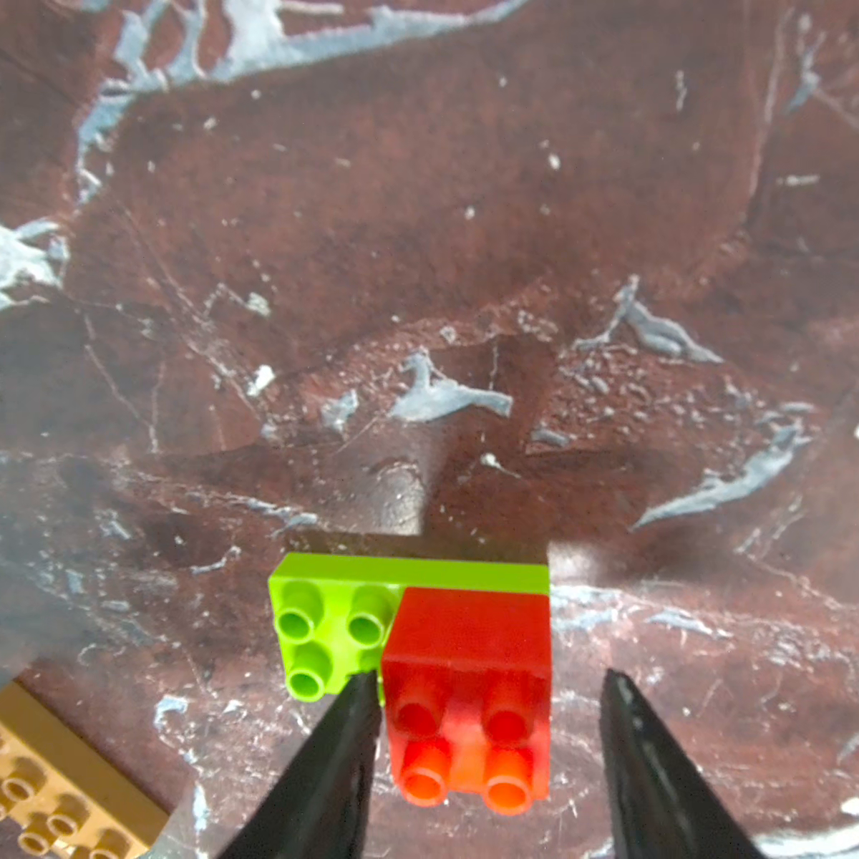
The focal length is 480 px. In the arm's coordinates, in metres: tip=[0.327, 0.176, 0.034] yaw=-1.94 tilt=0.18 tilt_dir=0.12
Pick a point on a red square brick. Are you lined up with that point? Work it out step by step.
Red square brick: pixel (470, 699)
Spot straight below the gripper: (490, 697)
Offset right in the image ≈ -0.003 m
Offset up in the image ≈ 0.004 m
Image right, in the arm's axes = (cos(yaw), sin(yaw)) = (cos(-1.94), sin(-1.94)) = (-0.361, -0.933)
Image up, in the arm's axes = (-sin(yaw), cos(yaw)) = (0.933, -0.361)
Move = offset right * image right + offset up * image up = -0.003 * (-0.361, -0.933) + 0.004 * (0.933, -0.361) = (0.005, 0.001) m
Target = tip + move = (0.327, 0.176) + (0.005, 0.001) = (0.332, 0.177) m
Length of the move = sqrt(0.005^2 + 0.001^2) = 0.005 m
Lined up (within 0.02 m)? 0.005 < 0.02, so yes
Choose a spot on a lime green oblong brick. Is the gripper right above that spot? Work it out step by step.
Lime green oblong brick: pixel (332, 618)
Spot straight below the gripper: (490, 697)
Offset right in the image ≈ -0.036 m
Offset up in the image ≈ 0.007 m
Image right, in the arm's axes = (cos(yaw), sin(yaw)) = (cos(-1.94), sin(-1.94)) = (-0.361, -0.933)
Image up, in the arm's axes = (-sin(yaw), cos(yaw)) = (0.933, -0.361)
Move = offset right * image right + offset up * image up = -0.036 * (-0.361, -0.933) + 0.007 * (0.933, -0.361) = (0.020, 0.031) m
Target = tip + move = (0.327, 0.176) + (0.020, 0.031) = (0.347, 0.207) m
Length of the move = sqrt(0.020^2 + 0.031^2) = 0.037 m
Lined up (within 0.02 m)? 0.037 >= 0.02, so no
